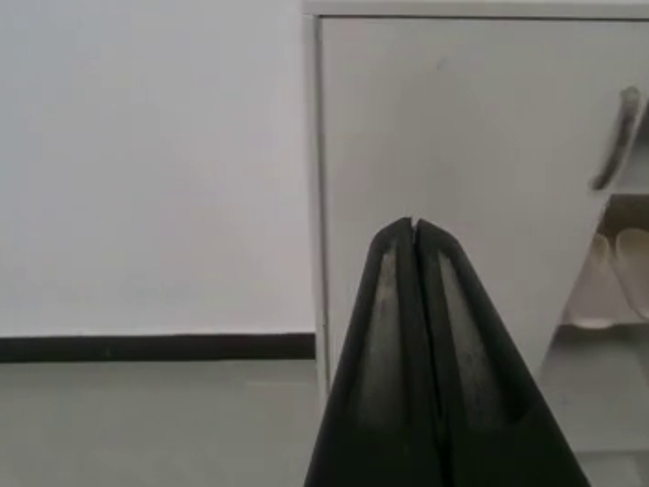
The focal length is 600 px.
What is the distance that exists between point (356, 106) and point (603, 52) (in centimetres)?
15.4

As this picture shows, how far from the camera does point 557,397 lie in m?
0.806

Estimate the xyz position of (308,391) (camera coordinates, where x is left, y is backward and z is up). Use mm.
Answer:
(23, -952, -233)

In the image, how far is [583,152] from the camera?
0.417 m

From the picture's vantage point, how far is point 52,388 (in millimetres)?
971

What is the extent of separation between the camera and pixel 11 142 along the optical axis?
2.399 ft

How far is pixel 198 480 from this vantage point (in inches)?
34.08

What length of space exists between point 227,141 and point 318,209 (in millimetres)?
317

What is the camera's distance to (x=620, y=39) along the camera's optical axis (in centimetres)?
35.9

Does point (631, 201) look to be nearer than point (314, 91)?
No

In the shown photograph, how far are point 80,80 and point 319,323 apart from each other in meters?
0.383

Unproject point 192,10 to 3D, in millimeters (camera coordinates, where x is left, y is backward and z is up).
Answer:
(128, -618, 229)

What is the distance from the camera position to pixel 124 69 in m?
0.663

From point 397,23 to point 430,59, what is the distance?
0.032 metres

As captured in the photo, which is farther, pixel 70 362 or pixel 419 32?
pixel 70 362

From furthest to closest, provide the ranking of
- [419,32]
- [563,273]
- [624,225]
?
[624,225] → [563,273] → [419,32]

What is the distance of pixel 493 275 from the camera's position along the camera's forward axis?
0.505 metres

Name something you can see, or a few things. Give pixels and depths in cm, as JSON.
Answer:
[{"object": "closed door", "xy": [478, 130], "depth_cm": 40.0}]
